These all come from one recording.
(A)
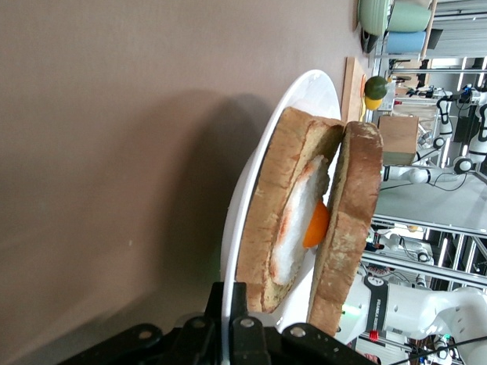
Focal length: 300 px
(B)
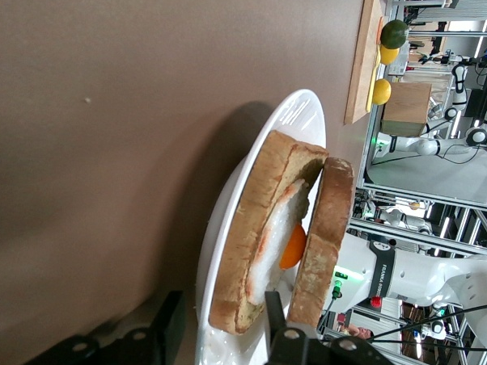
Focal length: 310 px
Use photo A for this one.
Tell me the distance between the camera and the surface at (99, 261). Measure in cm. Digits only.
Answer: 12.2
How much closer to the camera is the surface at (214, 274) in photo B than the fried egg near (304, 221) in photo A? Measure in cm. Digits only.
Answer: 5.2
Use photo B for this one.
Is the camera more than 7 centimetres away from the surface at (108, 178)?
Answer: Yep
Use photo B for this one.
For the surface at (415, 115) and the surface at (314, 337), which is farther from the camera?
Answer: surface at (415, 115)
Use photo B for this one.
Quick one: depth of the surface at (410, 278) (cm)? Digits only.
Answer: 64.8
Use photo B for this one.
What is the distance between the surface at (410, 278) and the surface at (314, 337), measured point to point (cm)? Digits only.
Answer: 63.2
